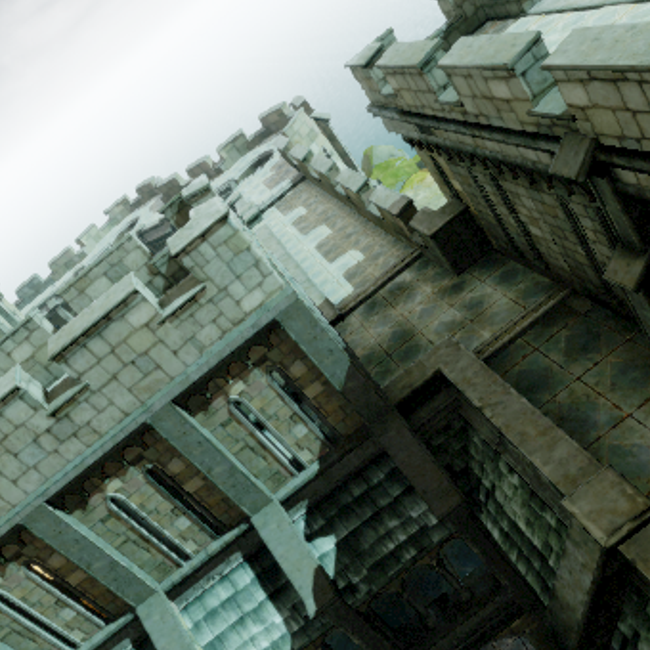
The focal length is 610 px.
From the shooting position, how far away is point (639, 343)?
11.8 metres

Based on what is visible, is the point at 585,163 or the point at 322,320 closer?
the point at 585,163

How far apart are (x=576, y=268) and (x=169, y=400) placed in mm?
8478

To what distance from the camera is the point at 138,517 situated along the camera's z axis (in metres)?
13.1

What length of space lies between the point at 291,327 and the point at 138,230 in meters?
34.5

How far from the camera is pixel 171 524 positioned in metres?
13.1

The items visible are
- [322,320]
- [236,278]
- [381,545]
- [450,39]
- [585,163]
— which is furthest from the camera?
[450,39]

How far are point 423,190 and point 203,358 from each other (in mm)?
34832

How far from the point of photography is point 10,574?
12.4m

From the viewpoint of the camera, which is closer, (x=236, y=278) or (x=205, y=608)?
(x=236, y=278)

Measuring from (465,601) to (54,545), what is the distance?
29.9 ft

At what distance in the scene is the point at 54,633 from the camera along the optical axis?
1346 cm

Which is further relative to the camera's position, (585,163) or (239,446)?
(239,446)

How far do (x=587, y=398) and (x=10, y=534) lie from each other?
11.3m

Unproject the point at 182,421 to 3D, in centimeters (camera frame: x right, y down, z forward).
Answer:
(-282, 185, 1191)

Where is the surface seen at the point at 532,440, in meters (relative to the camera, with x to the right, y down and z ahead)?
(3.44, 1.91, 10.74)

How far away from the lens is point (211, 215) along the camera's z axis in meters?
10.7

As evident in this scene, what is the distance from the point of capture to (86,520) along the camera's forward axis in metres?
12.5

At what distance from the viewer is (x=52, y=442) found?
11.3 meters

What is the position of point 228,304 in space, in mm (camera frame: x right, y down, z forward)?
(-1833, -401, 11283)

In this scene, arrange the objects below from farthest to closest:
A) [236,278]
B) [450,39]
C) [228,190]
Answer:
[228,190], [450,39], [236,278]

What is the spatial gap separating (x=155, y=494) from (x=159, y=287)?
468 cm

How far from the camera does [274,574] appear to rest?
44.7 ft
